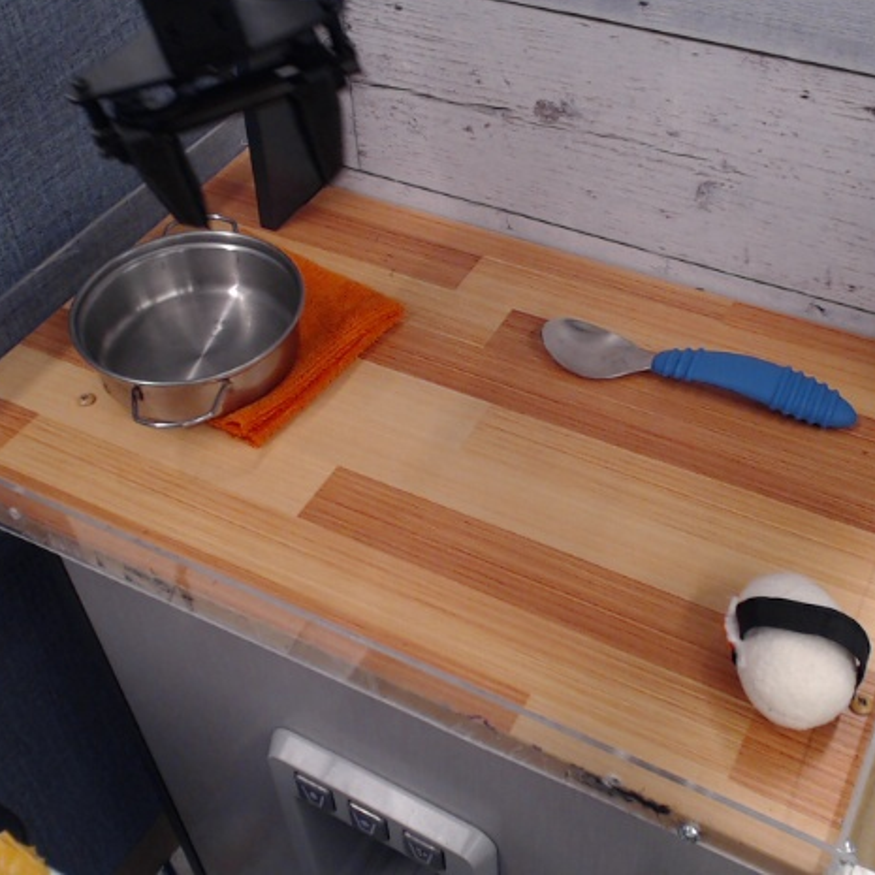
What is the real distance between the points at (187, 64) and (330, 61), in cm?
5.1
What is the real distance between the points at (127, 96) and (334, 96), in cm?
7.3
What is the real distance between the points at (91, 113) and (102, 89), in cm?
1.2
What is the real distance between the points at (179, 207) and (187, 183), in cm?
1.0
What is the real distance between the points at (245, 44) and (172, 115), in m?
0.041
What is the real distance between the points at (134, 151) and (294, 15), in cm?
7.5
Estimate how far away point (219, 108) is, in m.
0.419
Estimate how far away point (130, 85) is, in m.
0.399
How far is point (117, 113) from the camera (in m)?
0.408
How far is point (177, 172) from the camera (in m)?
0.423
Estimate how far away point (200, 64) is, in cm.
39.6
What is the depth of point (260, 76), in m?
0.420
